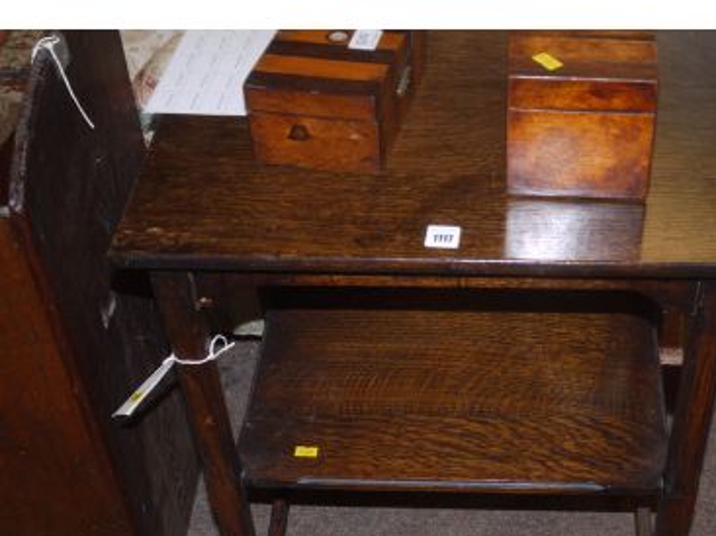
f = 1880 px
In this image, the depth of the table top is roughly 176 cm.
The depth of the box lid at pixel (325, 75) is 175 cm.
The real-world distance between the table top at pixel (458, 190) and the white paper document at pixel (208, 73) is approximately 34 cm.
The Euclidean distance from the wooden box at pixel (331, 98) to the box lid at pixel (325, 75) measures 3 cm.
